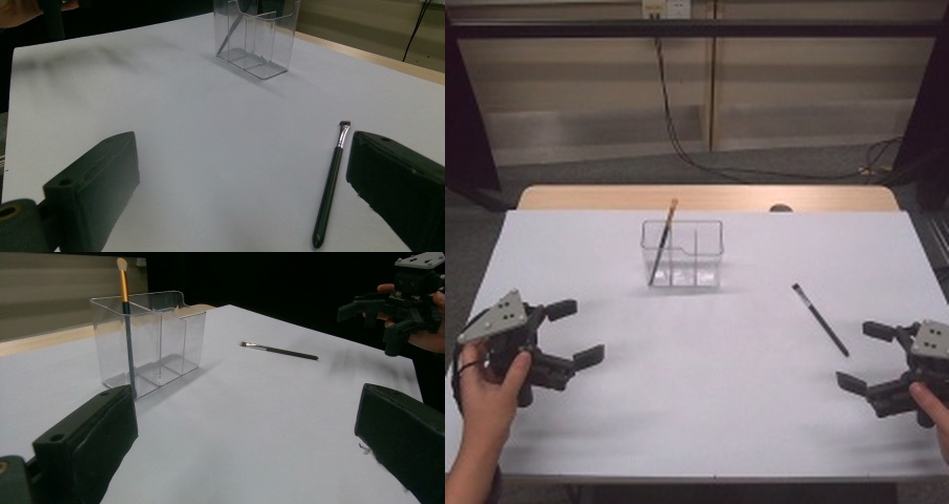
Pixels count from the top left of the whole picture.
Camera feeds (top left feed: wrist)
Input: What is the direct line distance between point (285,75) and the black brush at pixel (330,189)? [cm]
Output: about 21.1 cm
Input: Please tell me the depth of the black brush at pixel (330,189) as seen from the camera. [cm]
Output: about 18.0 cm
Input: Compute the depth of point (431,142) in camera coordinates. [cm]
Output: about 22.4 cm
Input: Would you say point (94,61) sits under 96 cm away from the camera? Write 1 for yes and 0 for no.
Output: 1
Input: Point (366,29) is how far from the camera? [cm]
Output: about 126.9 cm
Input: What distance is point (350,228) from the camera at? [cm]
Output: about 15.8 cm
